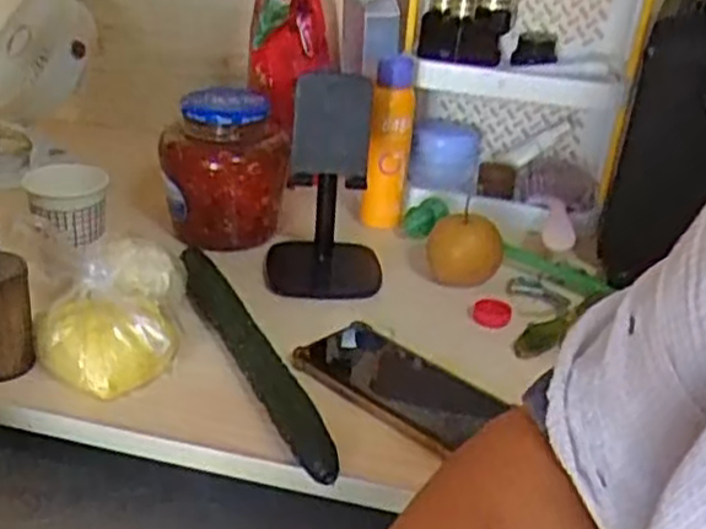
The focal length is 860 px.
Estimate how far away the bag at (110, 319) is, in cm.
63.1
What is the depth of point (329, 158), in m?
0.693
